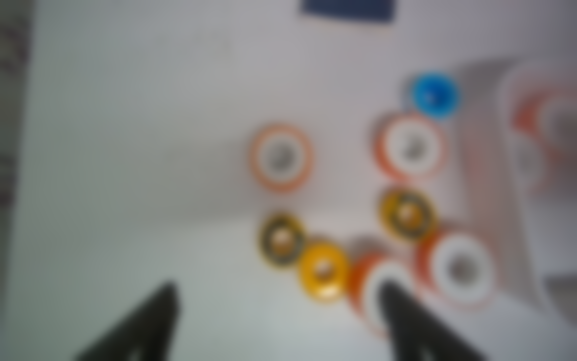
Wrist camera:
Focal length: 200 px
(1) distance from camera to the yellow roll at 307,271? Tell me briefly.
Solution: Depth: 22.5cm.
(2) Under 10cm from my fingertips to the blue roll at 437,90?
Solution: nope
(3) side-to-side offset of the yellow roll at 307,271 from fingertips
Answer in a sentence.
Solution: I'd say 2.5cm to the right.
